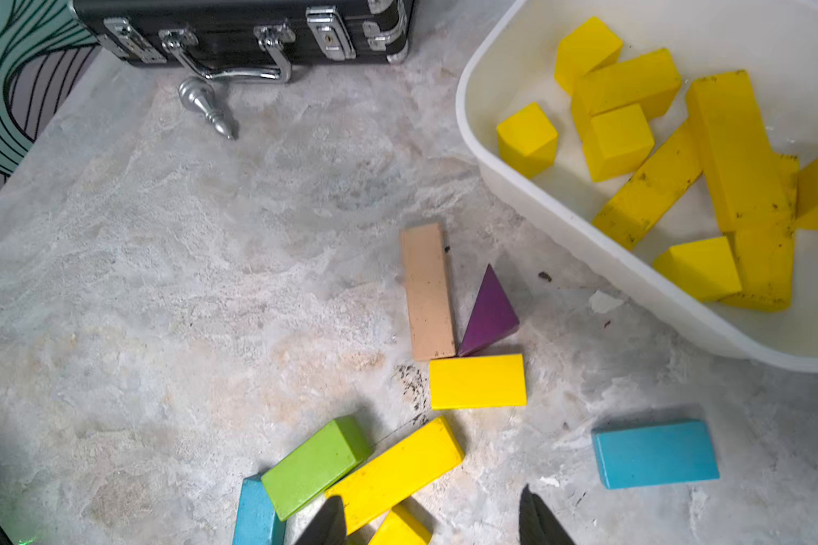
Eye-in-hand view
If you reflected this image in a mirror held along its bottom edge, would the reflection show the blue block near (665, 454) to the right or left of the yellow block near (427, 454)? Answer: right
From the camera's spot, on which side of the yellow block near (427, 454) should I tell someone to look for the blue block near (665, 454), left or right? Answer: right
